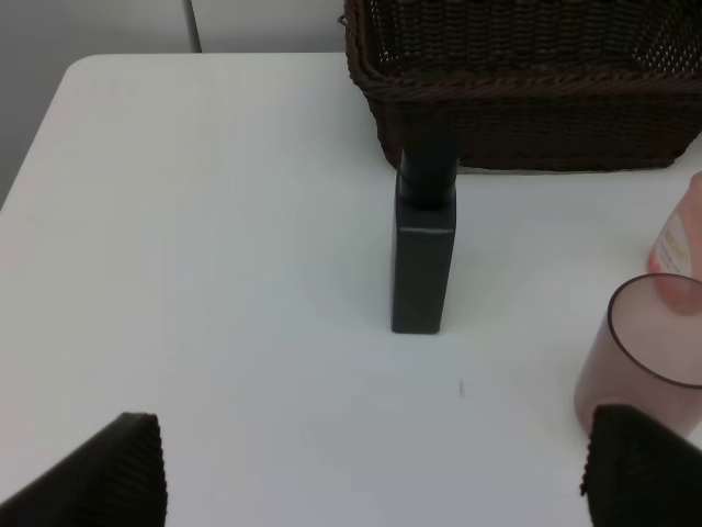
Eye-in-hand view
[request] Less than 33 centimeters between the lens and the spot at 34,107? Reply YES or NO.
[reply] NO
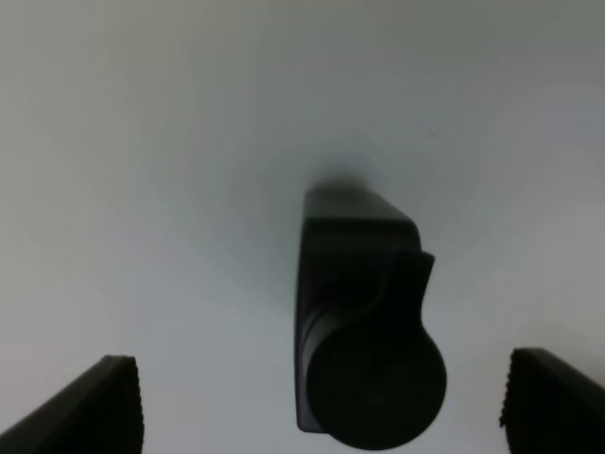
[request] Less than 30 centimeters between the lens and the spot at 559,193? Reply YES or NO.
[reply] YES
